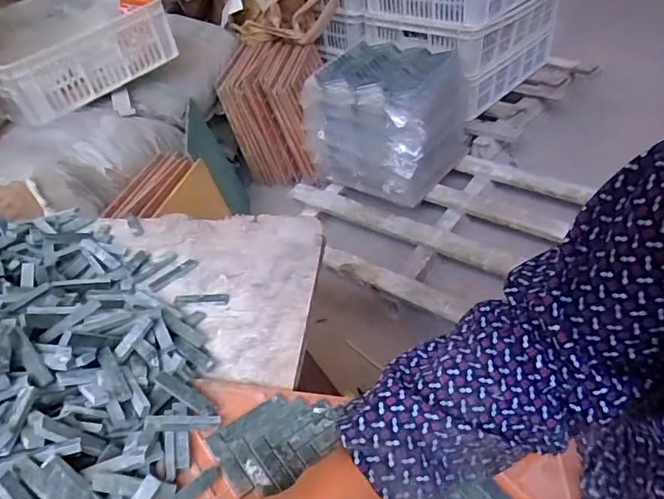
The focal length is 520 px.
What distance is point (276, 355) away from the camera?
538mm

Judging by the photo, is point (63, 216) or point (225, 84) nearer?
point (63, 216)

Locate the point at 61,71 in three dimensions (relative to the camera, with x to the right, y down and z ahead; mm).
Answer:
(-600, -394, 1159)

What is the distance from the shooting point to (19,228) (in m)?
0.71

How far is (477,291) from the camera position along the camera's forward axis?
1.08 m

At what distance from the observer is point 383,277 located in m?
1.15

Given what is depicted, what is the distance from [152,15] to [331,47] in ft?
2.33

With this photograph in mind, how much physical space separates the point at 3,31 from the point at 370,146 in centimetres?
106.5

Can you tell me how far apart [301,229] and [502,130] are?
1.12 m

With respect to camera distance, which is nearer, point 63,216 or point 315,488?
point 315,488

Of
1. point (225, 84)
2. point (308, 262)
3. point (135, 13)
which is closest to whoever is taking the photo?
point (308, 262)

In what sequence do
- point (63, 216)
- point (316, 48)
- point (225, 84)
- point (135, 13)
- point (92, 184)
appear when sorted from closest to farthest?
point (63, 216)
point (92, 184)
point (135, 13)
point (225, 84)
point (316, 48)

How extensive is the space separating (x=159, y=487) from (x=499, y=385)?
272mm

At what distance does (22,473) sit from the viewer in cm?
39.0

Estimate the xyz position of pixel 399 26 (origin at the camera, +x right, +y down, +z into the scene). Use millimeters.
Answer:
(210, -688, 1615)

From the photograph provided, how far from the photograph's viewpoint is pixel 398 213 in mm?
1342

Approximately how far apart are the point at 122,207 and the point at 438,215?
2.434 ft

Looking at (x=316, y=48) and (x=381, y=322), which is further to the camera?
(x=316, y=48)

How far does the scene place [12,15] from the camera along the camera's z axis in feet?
4.81

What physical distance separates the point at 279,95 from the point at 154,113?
385 millimetres

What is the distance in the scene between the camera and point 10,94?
3.535 ft

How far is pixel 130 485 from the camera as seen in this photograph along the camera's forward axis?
0.41 metres

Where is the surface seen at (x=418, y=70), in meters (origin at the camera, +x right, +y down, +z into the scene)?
(0.203, -0.424, 1.237)
